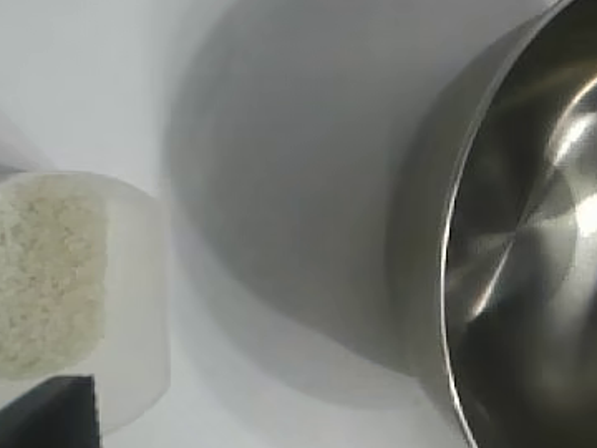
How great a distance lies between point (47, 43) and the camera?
1.016 ft

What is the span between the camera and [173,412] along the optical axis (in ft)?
1.123

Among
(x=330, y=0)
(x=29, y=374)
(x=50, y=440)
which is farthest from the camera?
(x=330, y=0)

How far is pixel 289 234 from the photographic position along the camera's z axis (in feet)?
1.171

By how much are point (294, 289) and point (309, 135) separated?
0.212 ft

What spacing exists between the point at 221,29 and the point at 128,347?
130 mm

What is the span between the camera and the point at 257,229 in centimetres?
35.0

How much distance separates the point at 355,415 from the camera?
0.376 m

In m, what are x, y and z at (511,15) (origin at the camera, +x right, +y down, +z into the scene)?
(0.100, -0.098, 0.396)

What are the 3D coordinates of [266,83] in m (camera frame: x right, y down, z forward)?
(-0.013, -0.056, 0.347)

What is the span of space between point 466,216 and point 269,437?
12.6 cm

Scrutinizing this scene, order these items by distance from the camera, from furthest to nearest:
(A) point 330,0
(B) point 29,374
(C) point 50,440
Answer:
(A) point 330,0 > (B) point 29,374 > (C) point 50,440

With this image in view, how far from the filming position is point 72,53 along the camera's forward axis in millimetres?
313

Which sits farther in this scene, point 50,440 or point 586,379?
point 586,379

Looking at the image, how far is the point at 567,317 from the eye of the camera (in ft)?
1.254

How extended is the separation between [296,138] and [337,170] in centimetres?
2.3

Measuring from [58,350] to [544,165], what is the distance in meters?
0.218

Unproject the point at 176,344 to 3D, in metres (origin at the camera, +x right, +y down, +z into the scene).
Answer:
(-0.047, 0.047, 0.340)

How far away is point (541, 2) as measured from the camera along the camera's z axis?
0.404 meters

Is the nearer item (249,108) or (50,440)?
(50,440)

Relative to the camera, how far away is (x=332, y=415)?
0.372m

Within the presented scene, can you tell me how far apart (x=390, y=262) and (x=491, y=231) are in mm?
48
